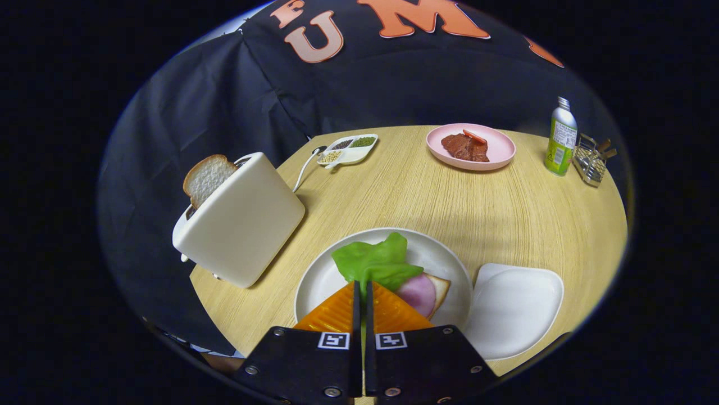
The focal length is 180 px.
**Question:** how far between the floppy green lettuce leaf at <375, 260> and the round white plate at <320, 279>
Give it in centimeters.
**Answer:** Looks like 10.4cm.

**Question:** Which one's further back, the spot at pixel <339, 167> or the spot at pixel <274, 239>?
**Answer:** The spot at pixel <339, 167> is the farther one.

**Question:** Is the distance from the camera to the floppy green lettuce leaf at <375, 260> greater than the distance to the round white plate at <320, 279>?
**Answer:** no

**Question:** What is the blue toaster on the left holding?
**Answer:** The toaster is white, and it holds a slice of bread.

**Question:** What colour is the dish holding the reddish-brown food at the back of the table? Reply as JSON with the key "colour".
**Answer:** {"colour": "pink"}

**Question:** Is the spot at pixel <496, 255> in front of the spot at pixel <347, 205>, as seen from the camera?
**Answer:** yes

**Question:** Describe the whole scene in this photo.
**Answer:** A gripper reaches over a light wooden table set with food, including a plate with a green leaf, a pink round slice and bread. A white toaster with a slice of bread stands on the left, and a pink dish of reddish-brown food sits further back near a green and white bottle. Dark cloth hangs behind the table, with large orange letters on it.

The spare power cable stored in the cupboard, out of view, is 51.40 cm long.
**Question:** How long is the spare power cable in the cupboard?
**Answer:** 51.40 cm

